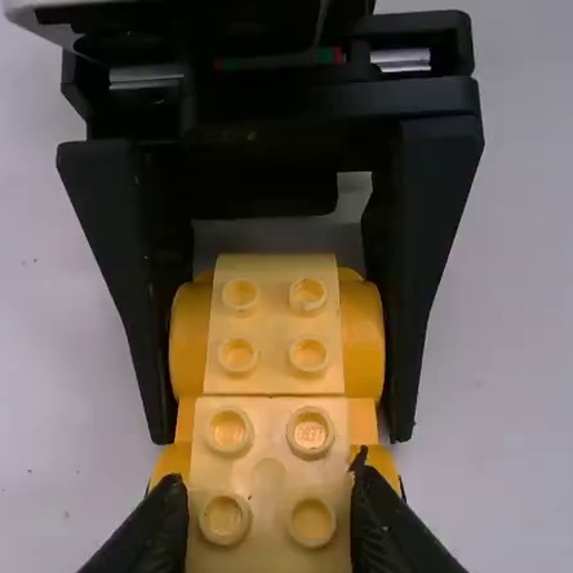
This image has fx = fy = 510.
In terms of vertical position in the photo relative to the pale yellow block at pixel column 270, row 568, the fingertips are further up.
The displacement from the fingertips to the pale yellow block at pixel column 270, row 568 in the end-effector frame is 0.0 cm to the left, 1.1 cm down and 0.7 cm back.
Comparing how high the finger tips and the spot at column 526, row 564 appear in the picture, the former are higher.
